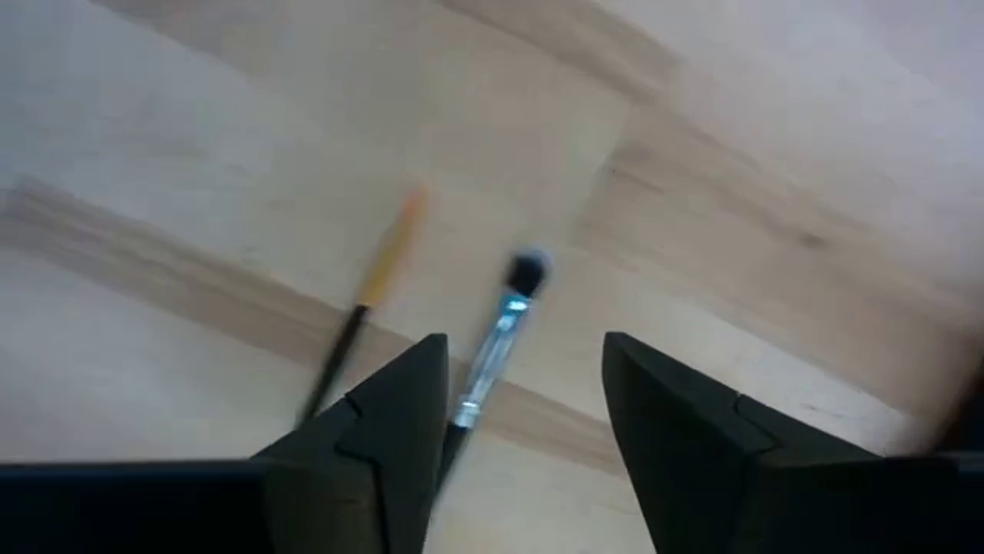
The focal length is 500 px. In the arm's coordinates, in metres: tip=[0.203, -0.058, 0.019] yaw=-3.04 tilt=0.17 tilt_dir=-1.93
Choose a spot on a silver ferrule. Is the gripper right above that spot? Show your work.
Silver ferrule: pixel (505, 333)
Going straight down, the gripper lands at: (518, 313)
Gap right in the picture: about -0.004 m
Gap up in the picture: about -0.006 m
Picture right, in the arm's axes = (cos(yaw), sin(yaw)) = (cos(-3.04), sin(-3.04)) = (-0.995, -0.101)
Picture up, in the arm's axes = (-sin(yaw), cos(yaw)) = (0.101, -0.995)
Move = gap right * picture right + gap up * picture up = -0.004 * (-0.995, -0.101) + (-0.006) * (0.101, -0.995) = (0.003, 0.006) m
Goal = tip + move = (0.203, -0.058) + (0.003, 0.006) = (0.206, -0.052) m
Length of the move = sqrt(0.003^2 + 0.006^2) = 0.007 m
Lined up (within 0.02 m)? 0.007 < 0.02, so yes
